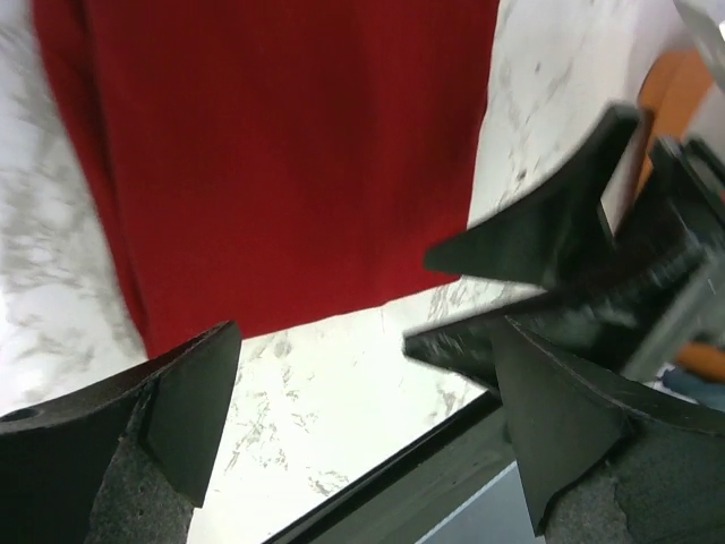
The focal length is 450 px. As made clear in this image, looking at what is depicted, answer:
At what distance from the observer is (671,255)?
0.429 ft

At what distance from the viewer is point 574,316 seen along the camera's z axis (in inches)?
6.06

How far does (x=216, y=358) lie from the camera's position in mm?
126

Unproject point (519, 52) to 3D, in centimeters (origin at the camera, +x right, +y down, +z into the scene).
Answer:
(11.2, -16.5, 32.8)

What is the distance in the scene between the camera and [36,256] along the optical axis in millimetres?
197

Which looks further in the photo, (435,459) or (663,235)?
(435,459)

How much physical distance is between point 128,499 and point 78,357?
0.176m

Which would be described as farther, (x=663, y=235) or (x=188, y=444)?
(x=663, y=235)

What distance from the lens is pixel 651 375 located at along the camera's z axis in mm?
150

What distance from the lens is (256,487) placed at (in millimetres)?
327

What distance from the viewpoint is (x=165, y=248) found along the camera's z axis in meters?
0.219

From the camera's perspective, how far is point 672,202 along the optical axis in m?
0.147

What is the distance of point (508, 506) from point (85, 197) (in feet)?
2.063

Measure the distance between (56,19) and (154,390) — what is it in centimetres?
16.7

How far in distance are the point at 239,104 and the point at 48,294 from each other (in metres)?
0.128

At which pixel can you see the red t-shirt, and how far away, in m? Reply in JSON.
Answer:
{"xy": [283, 147], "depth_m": 0.237}

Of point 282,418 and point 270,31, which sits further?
point 282,418

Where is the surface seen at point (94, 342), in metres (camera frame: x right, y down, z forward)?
(-0.140, 0.035, 0.225)
